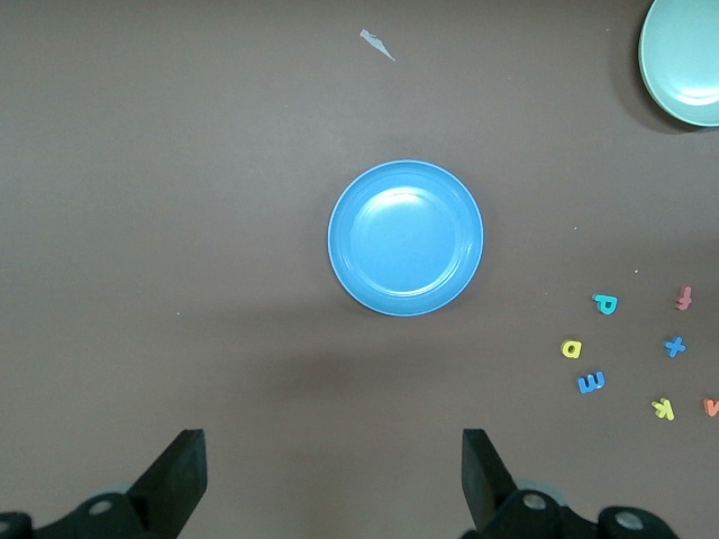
Camera distance of the blue plate at x=406, y=238 (cm)? Use a full sentence.
Answer: Looking through the camera, the blue plate at x=406, y=238 is about 56.5 cm away.
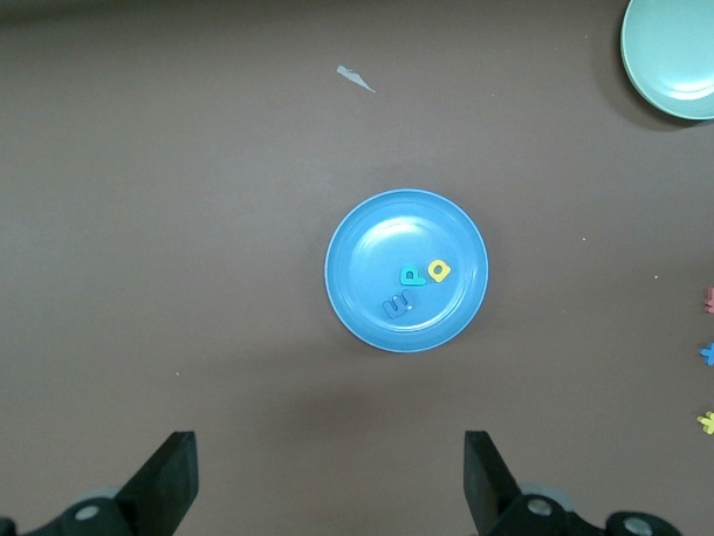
Camera distance of the blue plate at x=363, y=300 (cm)? Use a full sentence.
Answer: Looking through the camera, the blue plate at x=363, y=300 is about 56.1 cm away.
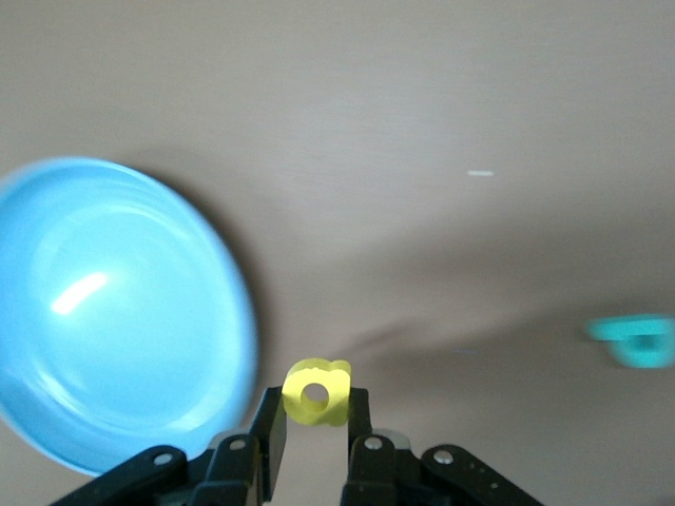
Camera distance of the blue plate at x=116, y=316 (cm)? Use a full sentence.
Answer: Looking through the camera, the blue plate at x=116, y=316 is about 25.6 cm away.
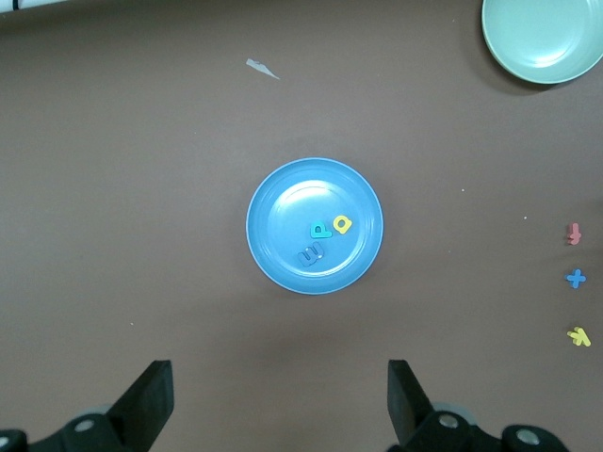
Camera distance of the spot at pixel x=557, y=342 (cm)? Use a full sentence.
Answer: Looking through the camera, the spot at pixel x=557, y=342 is about 57.1 cm away.
